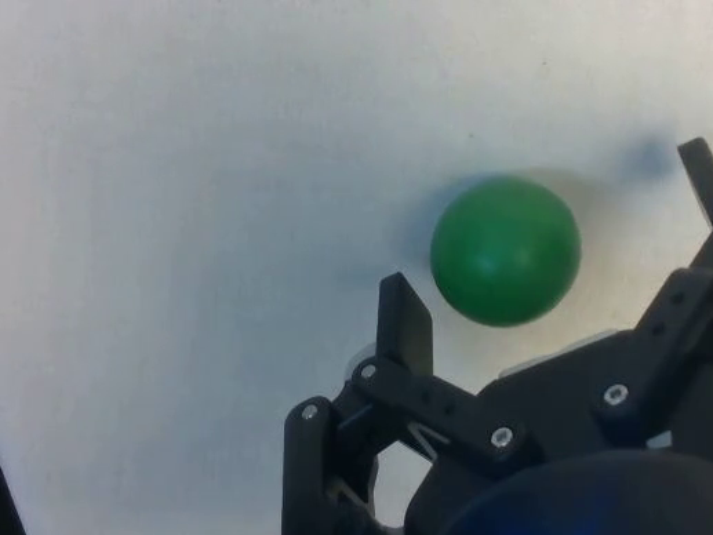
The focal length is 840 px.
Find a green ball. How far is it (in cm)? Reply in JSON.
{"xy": [504, 251], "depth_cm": 22.6}
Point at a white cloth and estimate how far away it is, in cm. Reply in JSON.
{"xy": [207, 166], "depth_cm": 25.7}
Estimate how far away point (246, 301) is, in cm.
28.9
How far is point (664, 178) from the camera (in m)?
0.252
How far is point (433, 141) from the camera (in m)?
0.248
